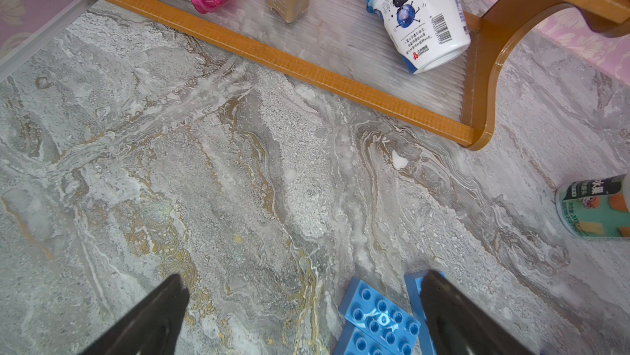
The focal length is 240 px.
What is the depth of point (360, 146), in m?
0.275
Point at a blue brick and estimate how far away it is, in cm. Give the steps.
Position in the image: (366, 308)
Edges: (369, 336), (392, 303)
Size in pixels = √((392 - 369)² + (336 - 303)²) = 40 px
Actual size ≈ 3.3 cm
Depth = focal length × actual size / size in pixels = 240 × 3.3 / 40 = 19.8 cm
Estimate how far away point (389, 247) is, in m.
0.247
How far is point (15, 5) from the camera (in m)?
0.266
